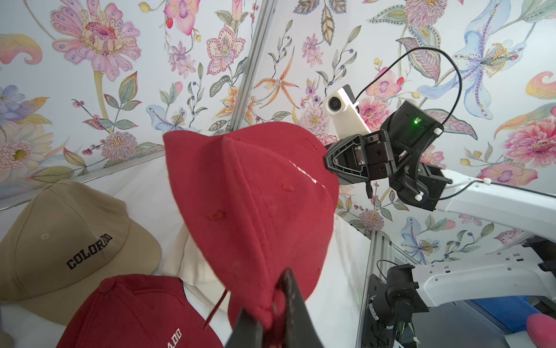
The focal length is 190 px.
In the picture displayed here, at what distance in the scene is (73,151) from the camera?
1.508 ft

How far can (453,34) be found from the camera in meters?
0.505

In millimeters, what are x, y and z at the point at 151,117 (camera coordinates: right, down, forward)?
(-376, -146, 590)

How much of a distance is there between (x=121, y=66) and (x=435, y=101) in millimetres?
833

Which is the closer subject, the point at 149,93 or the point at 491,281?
the point at 491,281

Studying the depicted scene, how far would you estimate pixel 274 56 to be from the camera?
0.752 metres

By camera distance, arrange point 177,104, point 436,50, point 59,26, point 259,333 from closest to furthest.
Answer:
point 259,333
point 59,26
point 436,50
point 177,104

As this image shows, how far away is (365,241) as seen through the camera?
706 mm

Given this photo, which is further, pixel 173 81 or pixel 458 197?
pixel 173 81

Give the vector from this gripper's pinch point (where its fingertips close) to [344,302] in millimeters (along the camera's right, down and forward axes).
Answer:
(176, 267, 405)

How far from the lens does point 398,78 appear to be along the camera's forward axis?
0.591 m

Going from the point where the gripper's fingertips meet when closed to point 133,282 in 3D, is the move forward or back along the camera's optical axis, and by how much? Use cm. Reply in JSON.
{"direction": "forward", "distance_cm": 18.4}

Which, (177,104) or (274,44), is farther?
(274,44)

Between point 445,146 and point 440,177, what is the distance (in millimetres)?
365

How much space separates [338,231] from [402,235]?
0.262 meters

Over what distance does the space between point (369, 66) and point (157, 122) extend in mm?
689

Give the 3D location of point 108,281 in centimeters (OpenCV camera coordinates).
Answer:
(-21.5, 13.4, 25.0)

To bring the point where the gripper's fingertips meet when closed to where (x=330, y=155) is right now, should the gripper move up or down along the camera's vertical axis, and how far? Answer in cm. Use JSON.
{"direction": "up", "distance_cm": 6.8}

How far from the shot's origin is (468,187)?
314 millimetres

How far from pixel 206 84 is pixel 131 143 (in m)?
0.300

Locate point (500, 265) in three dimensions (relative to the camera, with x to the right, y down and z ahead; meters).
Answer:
(0.400, 0.160, 0.345)

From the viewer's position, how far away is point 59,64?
14.56 inches

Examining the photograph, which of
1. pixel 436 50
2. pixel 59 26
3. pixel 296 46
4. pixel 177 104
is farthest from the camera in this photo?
pixel 296 46

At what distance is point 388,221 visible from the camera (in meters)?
0.745

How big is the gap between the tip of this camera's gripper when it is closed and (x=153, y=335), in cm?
25.1

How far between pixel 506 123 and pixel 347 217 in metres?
0.527

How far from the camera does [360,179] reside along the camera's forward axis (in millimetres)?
278
